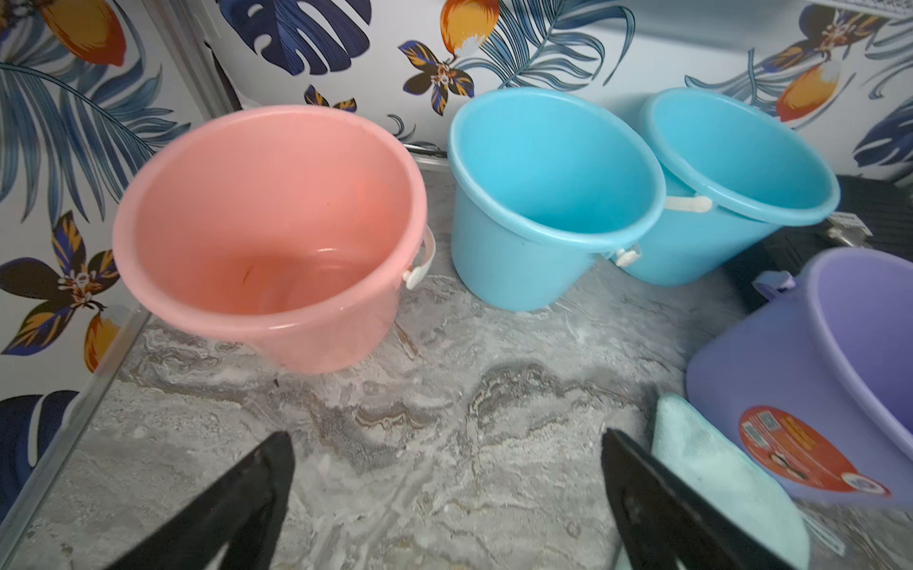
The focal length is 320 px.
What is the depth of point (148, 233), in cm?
21.6
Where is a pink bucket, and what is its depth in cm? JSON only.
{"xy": [271, 230], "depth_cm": 34.7}
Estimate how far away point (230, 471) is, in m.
0.08
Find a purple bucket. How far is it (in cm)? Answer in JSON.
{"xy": [800, 383], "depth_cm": 25.1}
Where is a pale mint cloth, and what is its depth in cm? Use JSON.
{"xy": [692, 448], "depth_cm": 32.3}
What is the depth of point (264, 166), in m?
0.30
